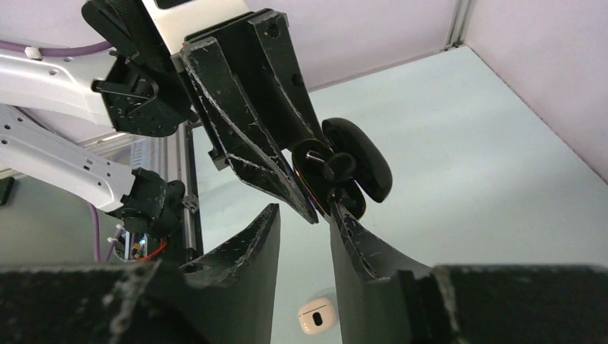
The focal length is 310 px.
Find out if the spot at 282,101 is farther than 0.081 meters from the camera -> Yes.
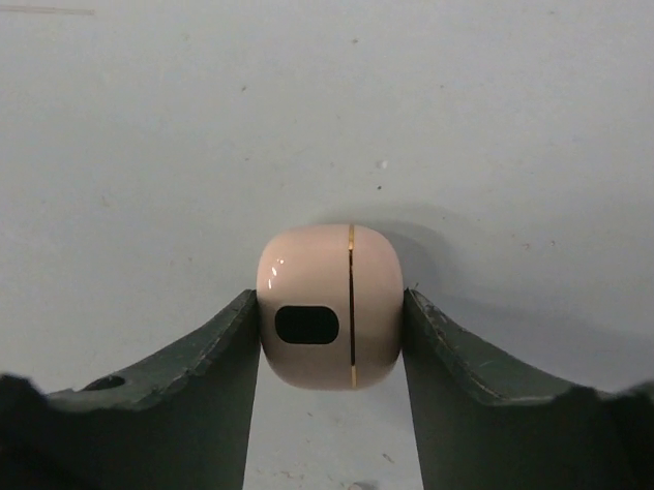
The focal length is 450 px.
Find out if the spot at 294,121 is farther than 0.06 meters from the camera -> Yes.
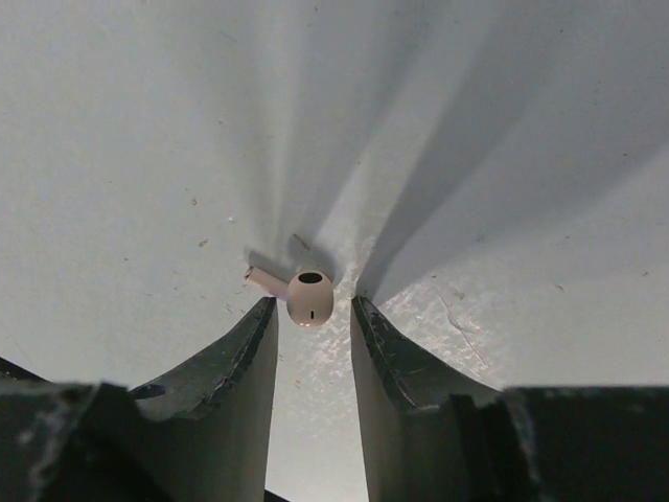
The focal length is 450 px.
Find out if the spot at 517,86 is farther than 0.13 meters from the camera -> No.
